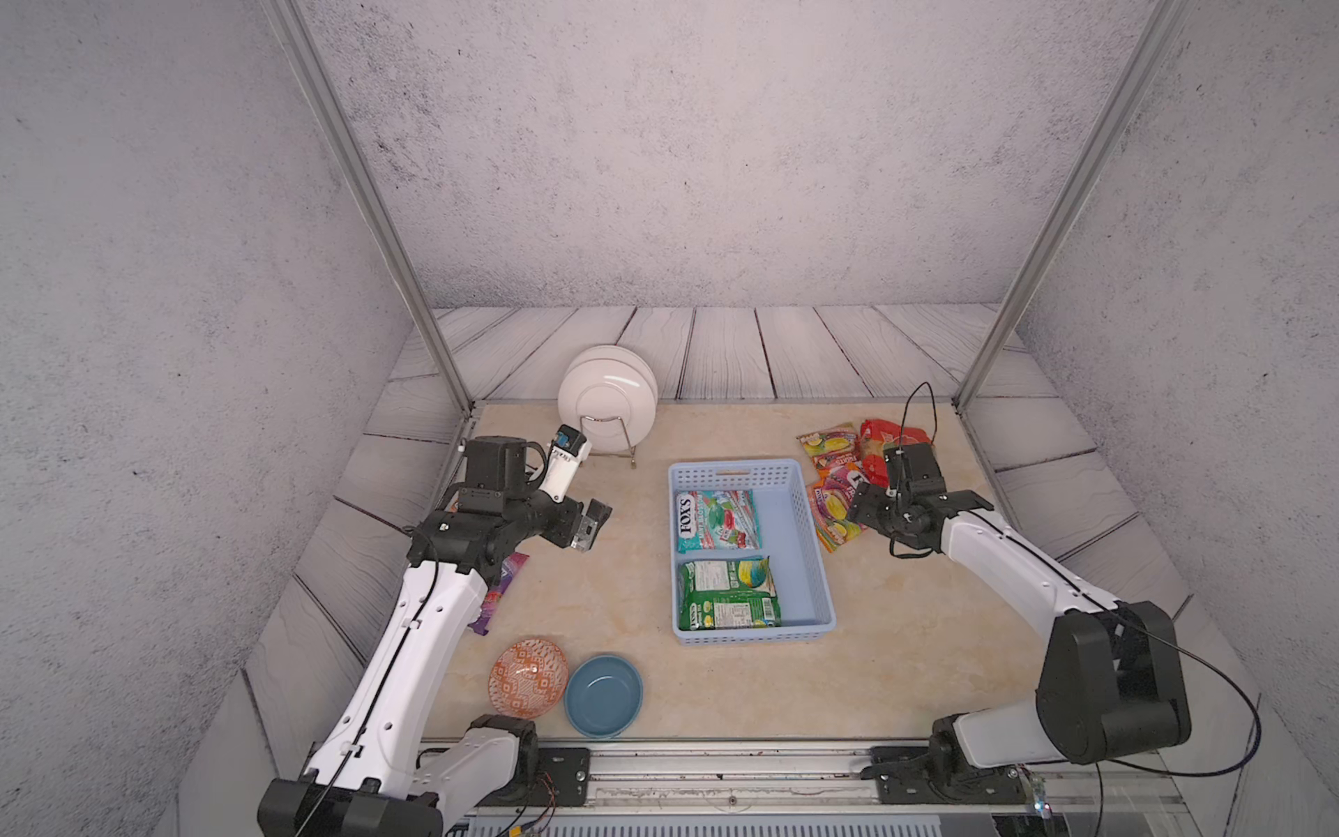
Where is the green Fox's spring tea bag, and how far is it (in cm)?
(731, 593), 87.8 cm
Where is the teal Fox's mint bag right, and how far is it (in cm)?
(717, 518), 100.3 cm
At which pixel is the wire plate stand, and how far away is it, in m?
(632, 453), 1.106 m
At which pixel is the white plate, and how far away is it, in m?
(609, 393), 1.029 m
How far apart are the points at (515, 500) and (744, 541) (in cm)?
48.6
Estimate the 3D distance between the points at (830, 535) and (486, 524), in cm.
68.0
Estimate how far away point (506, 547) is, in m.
0.542
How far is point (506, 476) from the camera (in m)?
0.575
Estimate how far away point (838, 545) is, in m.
0.988
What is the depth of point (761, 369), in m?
1.200
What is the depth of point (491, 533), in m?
0.517
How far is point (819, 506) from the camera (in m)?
1.035
